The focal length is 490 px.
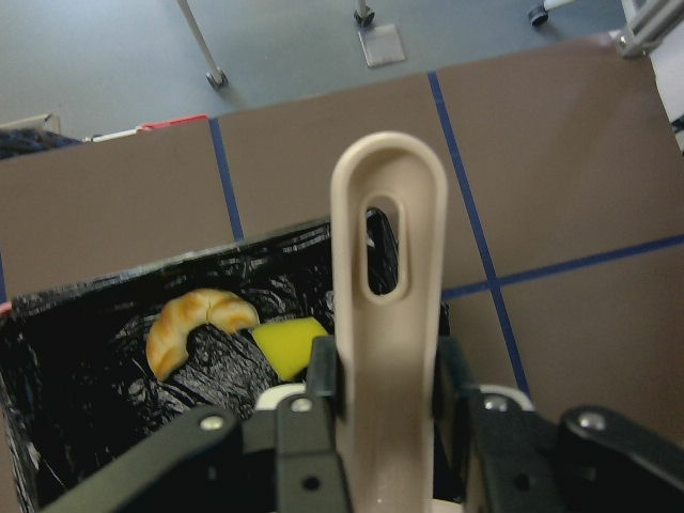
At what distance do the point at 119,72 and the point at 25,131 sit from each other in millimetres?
513

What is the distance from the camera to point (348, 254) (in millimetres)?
138

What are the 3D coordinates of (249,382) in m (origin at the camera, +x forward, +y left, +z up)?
(0.446, 0.088, -0.115)

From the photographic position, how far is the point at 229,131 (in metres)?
0.515

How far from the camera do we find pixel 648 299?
1.584 ft

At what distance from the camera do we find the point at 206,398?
1.449ft

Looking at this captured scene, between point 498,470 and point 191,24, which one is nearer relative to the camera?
point 498,470

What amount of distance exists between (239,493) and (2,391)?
1.165 feet

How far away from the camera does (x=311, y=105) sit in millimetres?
519

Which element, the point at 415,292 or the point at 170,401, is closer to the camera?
the point at 415,292

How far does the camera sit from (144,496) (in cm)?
8.2

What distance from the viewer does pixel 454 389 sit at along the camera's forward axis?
0.121 meters

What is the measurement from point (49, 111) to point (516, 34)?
144.7 cm

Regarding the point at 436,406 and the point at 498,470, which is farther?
the point at 436,406

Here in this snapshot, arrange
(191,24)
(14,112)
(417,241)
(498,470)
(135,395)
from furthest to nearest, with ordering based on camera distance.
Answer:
(14,112)
(191,24)
(135,395)
(417,241)
(498,470)

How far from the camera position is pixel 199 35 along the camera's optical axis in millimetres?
1259

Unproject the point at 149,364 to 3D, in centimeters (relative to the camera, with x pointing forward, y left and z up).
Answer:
(44.0, 17.6, -9.8)

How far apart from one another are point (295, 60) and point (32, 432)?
1.342m

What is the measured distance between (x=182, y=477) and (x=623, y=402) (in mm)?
482

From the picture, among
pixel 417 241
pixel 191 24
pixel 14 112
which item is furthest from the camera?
pixel 14 112

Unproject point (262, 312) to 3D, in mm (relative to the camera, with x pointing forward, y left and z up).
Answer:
(454, 77, -53)

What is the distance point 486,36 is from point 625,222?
1.225 metres

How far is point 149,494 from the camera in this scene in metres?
0.083
